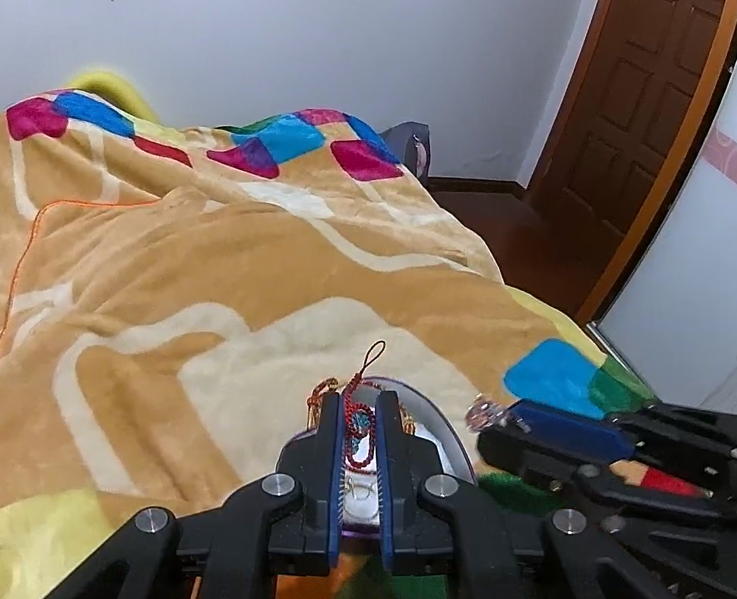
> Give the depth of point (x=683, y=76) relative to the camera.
About 116.6 centimeters from the camera.
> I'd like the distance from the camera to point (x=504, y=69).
It's roughly 163.1 centimeters from the lens.
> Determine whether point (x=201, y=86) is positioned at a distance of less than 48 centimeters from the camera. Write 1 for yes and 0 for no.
0
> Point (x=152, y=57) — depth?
Its depth is about 101.2 centimeters.
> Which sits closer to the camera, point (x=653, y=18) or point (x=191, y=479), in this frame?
Point (x=191, y=479), by the look of it.
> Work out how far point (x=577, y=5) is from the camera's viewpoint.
Somewhere near 148.8 centimeters.
